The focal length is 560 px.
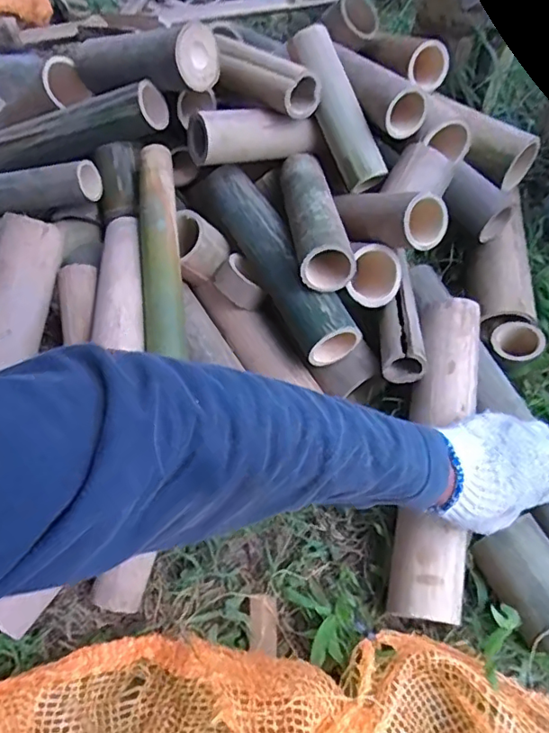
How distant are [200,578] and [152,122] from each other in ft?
1.607

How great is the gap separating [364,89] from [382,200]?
0.480ft

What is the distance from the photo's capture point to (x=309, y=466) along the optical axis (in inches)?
13.00

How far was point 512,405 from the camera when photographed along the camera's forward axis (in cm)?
59.1

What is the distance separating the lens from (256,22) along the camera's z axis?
106.9cm

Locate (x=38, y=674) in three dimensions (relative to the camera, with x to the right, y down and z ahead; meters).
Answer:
(-0.186, 0.242, 0.437)

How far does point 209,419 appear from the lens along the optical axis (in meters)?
0.283

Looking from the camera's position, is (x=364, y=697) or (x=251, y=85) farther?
(x=251, y=85)

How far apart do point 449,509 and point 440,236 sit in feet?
0.931

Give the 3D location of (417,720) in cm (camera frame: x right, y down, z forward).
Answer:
(11.6, 28.8, 45.2)

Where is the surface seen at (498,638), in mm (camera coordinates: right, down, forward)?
(186, 226, 462)

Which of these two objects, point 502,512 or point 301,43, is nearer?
point 502,512

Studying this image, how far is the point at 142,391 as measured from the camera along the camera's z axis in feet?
0.850

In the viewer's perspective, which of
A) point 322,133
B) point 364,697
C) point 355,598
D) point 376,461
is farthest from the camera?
point 322,133

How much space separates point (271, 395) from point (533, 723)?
367 mm

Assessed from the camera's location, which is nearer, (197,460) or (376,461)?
(197,460)

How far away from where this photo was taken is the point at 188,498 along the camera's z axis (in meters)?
0.282

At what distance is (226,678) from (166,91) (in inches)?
23.51

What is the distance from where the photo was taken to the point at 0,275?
1.963 ft

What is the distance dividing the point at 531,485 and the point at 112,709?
0.373m

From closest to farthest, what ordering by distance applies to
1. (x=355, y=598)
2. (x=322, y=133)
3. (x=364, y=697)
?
(x=364, y=697) → (x=355, y=598) → (x=322, y=133)

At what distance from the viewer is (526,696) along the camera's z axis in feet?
1.447

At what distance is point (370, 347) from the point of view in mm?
601
